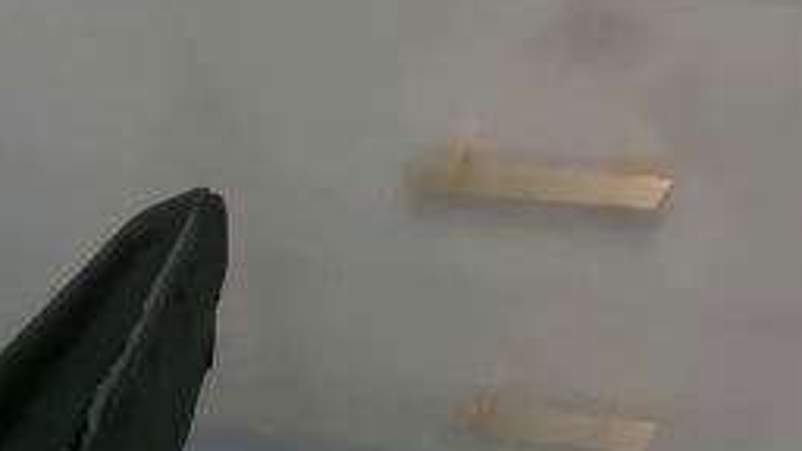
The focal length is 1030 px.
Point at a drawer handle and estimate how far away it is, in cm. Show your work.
Pixel: (524, 424)
Endpoints: (464, 410), (650, 441)
Size in pixels = sqrt((650 - 464)^2 + (441 - 410)^2) = 189 px
Actual size ≈ 14.0 cm
Distance = focal length * actual size / size in pixels = 1030 * 14.0 / 189 = 76.3 cm
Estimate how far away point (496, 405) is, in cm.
75.9
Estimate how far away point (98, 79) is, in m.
0.616
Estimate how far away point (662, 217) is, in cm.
59.6
